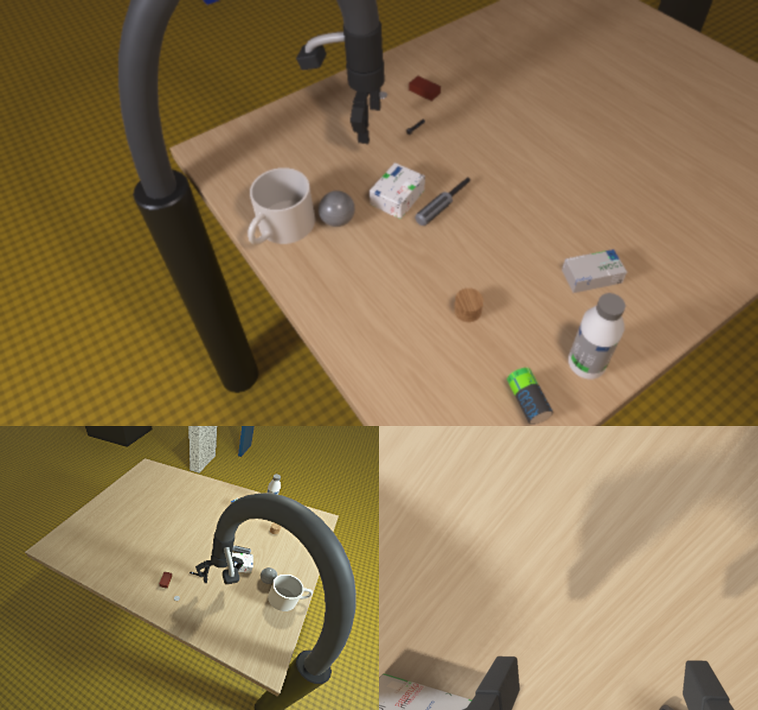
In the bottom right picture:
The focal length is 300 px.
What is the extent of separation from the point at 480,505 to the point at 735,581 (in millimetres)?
149

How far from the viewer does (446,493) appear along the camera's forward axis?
0.549 feet

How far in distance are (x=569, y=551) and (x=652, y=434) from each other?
0.242ft

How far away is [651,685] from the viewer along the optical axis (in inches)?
7.48

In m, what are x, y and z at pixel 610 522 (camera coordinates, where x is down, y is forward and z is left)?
(-0.024, 0.165, -0.023)

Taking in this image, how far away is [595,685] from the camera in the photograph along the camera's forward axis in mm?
193

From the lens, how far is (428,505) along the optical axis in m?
0.170

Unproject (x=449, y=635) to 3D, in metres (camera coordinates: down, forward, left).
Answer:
(0.042, 0.190, 0.073)

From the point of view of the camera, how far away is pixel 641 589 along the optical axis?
0.569 feet

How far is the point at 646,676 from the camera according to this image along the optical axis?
0.618 ft

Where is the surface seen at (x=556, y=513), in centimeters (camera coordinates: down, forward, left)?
(-2.9, 16.6, 0.6)

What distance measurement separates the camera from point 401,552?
0.178m

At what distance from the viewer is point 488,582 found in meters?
0.179

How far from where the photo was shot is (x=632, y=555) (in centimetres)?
16.9
